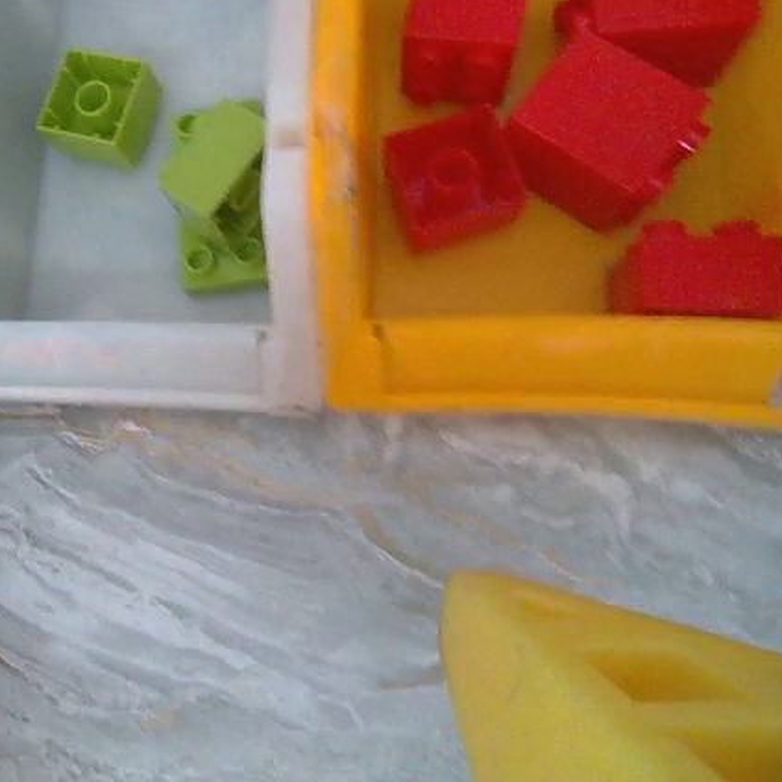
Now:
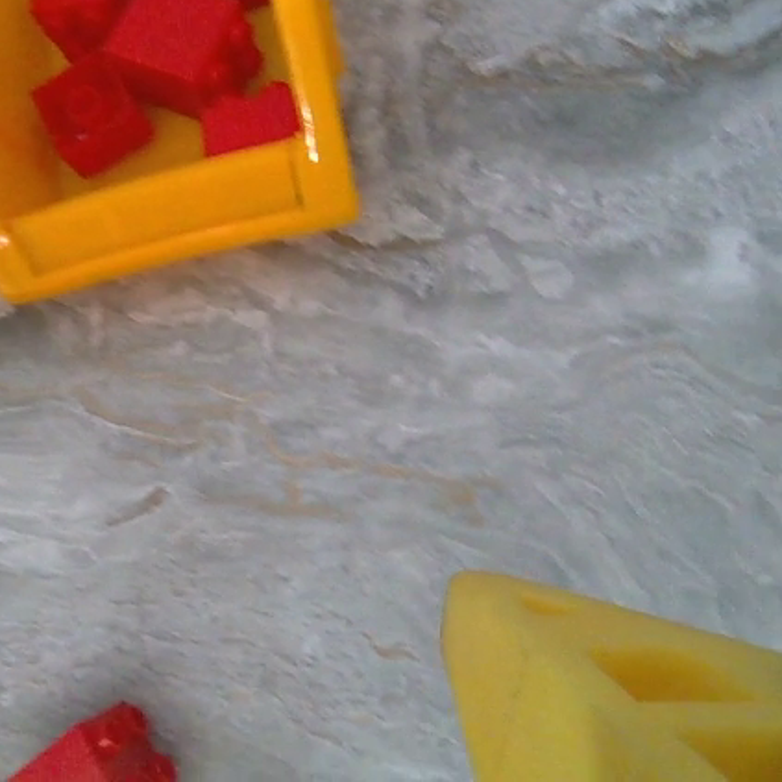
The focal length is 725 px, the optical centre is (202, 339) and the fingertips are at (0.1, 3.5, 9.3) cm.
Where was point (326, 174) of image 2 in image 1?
out of view
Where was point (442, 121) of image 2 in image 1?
out of view
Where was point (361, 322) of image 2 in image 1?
[757, 528]
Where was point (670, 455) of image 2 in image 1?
out of view
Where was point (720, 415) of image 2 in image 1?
out of view
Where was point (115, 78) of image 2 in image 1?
[506, 152]
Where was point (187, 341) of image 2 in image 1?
[514, 487]
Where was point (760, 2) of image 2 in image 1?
out of view
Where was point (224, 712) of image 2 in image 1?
out of view
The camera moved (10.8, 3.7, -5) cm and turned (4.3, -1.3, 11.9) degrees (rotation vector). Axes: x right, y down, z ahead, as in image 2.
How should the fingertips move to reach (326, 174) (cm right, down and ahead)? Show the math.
In image 1: out of view, so can't triangulate
Estimated depth: about 20.3 cm
Right of the camera = (x - centre x) * depth / focal length = (326 - 202) * 20.3 / 725 = 3.5 cm
Down from the camera = (y - centre y) * depth / focal length = (174 - 339) * 20.3 / 725 = -4.6 cm
Offset = (right, down, depth) - fingertips = (3.5, -4.6, 20.3) - (0.1, 3.5, 9.3) = (3.4, -8.1, 11.0) cm
Would the fingertips close on that exact spot? no
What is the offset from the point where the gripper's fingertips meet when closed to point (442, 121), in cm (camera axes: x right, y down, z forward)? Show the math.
In image 1: out of view, so can't triangulate
Estimated depth: about 23.8 cm
Right of the camera = (x - centre x) * depth / focal length = (442 - 202) * 23.8 / 725 = 7.9 cm
Down from the camera = (y - centre y) * depth / focal length = (121 - 339) * 23.8 / 725 = -7.2 cm
Offset = (right, down, depth) - fingertips = (7.9, -7.2, 23.8) - (0.1, 3.5, 9.3) = (7.8, -10.7, 14.5) cm
Would the fingertips close on that exact spot? no
